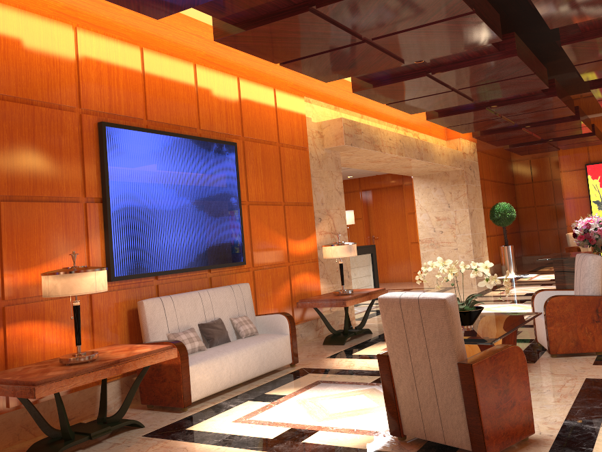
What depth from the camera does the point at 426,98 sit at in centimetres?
881

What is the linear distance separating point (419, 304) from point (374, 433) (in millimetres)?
1115

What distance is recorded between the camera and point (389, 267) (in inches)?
676

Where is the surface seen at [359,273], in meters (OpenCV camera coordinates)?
(1.30, 1.05, 13.44)

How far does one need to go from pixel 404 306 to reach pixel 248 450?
1.44 metres

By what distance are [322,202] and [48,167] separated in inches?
183

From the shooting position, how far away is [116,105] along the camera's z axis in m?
5.73

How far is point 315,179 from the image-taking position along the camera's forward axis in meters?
8.92

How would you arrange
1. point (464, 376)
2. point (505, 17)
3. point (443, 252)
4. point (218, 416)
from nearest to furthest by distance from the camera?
point (464, 376)
point (218, 416)
point (505, 17)
point (443, 252)

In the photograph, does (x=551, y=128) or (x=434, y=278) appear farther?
(x=434, y=278)

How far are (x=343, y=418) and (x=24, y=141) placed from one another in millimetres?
3317

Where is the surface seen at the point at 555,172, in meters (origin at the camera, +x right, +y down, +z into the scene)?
(8.34, -1.74, 19.64)

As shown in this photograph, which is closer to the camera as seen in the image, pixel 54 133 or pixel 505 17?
pixel 54 133

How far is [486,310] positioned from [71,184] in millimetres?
6891

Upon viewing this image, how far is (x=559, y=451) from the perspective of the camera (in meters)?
3.56

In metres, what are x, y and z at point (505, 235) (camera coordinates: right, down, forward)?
(5.44, 0.25, 16.09)

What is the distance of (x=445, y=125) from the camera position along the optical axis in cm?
1121

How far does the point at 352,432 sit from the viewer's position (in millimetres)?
4255

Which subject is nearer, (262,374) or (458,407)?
(458,407)

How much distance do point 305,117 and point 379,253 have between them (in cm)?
915

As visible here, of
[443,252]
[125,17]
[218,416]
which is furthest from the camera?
[443,252]

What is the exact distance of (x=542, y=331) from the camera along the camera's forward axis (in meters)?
6.14

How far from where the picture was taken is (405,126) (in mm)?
12222
